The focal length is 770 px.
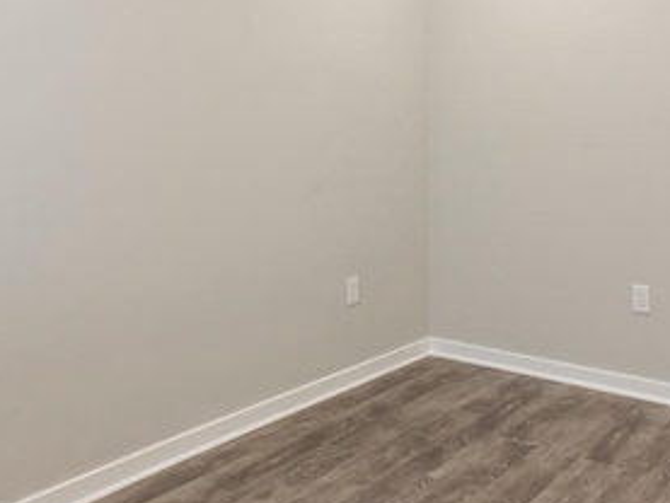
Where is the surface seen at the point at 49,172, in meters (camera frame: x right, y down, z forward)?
(-0.87, -0.26, 2.55)

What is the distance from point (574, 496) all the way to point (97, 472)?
160 cm

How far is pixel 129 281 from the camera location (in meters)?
2.82

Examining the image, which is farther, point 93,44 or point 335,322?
point 335,322

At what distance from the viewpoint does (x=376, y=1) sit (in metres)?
3.71

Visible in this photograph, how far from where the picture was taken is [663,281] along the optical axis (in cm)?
336

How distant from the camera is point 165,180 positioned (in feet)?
9.45

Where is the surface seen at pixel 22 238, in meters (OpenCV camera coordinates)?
(-0.93, -0.05, 2.52)

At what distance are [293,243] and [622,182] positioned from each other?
1543mm

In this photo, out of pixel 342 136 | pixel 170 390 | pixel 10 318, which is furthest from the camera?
pixel 342 136

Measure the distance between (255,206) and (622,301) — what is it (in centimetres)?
176

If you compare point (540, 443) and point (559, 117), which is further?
point (559, 117)

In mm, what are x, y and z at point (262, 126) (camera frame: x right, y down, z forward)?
(-286, -522, 3210)

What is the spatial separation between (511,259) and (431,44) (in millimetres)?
1241

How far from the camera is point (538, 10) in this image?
3603 mm

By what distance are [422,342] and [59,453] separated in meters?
2.06

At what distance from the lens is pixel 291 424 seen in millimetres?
3377

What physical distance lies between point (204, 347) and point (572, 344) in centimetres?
177

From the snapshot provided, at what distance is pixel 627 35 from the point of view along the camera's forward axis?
3309 mm

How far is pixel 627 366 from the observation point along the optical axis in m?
3.54

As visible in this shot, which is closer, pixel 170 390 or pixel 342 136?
pixel 170 390

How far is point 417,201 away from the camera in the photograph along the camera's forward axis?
4112 mm

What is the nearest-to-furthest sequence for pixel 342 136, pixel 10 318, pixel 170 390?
1. pixel 10 318
2. pixel 170 390
3. pixel 342 136
